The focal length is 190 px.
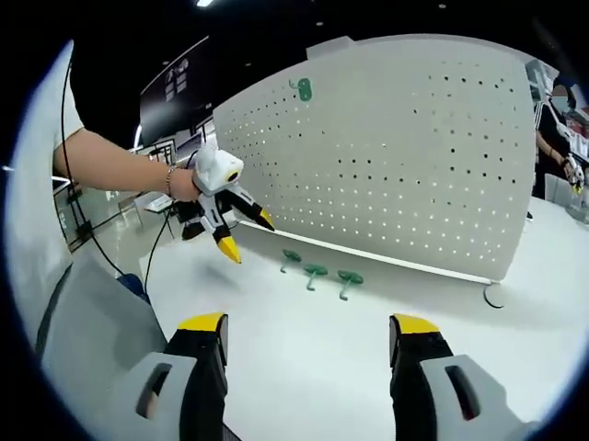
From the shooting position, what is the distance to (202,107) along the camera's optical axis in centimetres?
55.8

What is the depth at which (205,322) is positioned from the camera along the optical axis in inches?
3.35

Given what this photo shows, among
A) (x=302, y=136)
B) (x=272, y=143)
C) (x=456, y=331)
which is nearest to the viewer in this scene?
(x=456, y=331)

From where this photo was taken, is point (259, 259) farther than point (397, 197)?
Yes

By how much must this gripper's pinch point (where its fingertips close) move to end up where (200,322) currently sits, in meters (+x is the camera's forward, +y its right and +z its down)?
(-0.044, -0.067, -0.004)

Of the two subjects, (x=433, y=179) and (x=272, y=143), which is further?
(x=272, y=143)

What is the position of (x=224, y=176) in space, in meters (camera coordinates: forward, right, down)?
(0.289, -0.131, -0.079)

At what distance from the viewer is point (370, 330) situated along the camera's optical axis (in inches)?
8.42

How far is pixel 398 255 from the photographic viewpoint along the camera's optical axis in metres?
0.315

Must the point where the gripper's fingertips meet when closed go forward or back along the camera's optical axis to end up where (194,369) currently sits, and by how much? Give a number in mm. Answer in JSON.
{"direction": "back", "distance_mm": 78}

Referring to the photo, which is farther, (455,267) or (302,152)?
(302,152)

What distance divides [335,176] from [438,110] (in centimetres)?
20.7

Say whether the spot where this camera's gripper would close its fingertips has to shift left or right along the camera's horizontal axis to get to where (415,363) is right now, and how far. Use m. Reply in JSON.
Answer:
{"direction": "right", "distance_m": 0.029}

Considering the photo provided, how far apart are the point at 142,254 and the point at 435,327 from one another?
300.1 centimetres

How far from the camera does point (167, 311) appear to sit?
26.6 cm

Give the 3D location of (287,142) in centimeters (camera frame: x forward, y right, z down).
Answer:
(35.8, -3.5, -16.3)

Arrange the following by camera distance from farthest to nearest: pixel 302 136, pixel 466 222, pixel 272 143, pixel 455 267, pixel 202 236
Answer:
pixel 202 236
pixel 272 143
pixel 302 136
pixel 455 267
pixel 466 222

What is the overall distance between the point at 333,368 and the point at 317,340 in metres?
0.046

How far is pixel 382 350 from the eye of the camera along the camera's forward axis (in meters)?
0.183

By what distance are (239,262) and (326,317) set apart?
0.163 metres

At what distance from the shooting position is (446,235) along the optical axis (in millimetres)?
245

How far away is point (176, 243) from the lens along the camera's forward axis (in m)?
0.531

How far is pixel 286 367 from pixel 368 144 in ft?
1.064

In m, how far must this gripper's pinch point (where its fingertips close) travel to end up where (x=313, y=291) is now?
0.176

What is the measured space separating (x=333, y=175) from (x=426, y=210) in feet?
0.550

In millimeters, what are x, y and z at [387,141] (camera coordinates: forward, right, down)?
(248, 121, -122)

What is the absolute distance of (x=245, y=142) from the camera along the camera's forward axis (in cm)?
43.4
